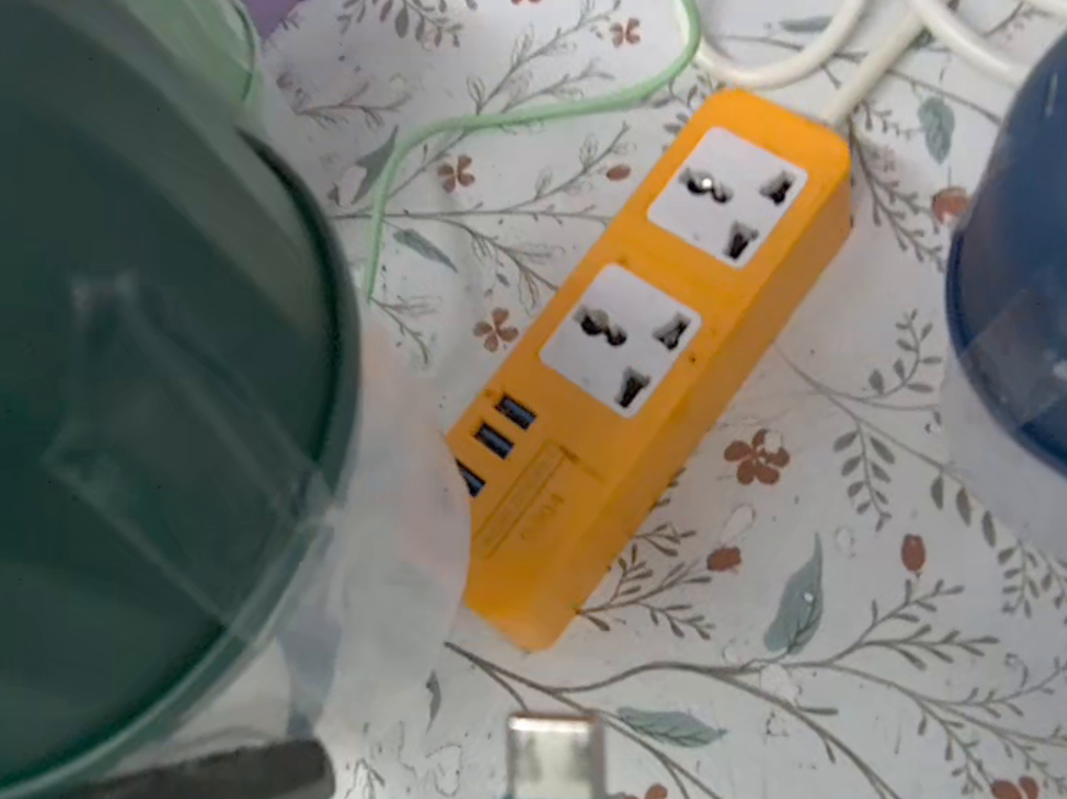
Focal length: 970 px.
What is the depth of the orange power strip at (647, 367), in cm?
26.8
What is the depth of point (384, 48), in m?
0.367
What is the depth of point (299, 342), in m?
0.103
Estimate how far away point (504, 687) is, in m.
0.269
